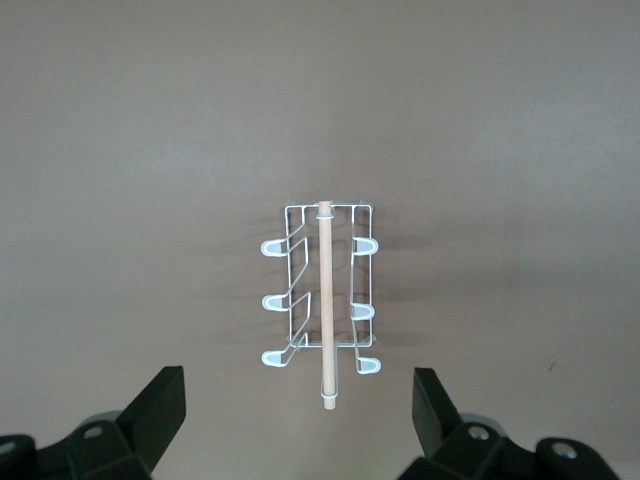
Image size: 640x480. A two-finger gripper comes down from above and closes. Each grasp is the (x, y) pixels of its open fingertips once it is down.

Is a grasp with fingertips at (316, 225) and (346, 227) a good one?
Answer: No

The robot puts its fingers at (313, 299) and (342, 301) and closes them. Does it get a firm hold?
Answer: Yes

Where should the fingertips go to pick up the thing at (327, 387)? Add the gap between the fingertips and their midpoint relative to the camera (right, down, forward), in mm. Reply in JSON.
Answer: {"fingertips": [[313, 302], [342, 302]], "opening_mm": 34, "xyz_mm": [6, 71, 476]}

